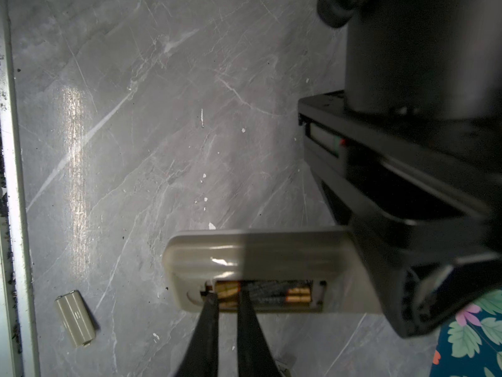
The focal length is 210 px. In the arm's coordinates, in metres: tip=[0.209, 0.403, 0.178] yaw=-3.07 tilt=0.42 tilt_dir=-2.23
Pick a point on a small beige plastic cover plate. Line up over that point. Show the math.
Small beige plastic cover plate: pixel (72, 309)
Going straight down, the gripper lands at: (222, 294)
Error right in the image ≈ -0.127 m
Error up in the image ≈ -0.103 m
Image right, in the arm's axes = (cos(yaw), sin(yaw)) = (cos(-3.07), sin(-3.07)) = (-0.997, -0.072)
Image up, in the arm's axes = (-sin(yaw), cos(yaw)) = (0.072, -0.997)
Move = error right × image right + error up × image up = -0.127 × (-0.997, -0.072) + (-0.103) × (0.072, -0.997) = (0.119, 0.112) m
Target = tip + move = (0.209, 0.403) + (0.119, 0.112) = (0.328, 0.515) m
Length of the move = √(0.119² + 0.112²) = 0.163 m
Lined up before moving (within 0.02 m)? 0.163 ≥ 0.02, so no
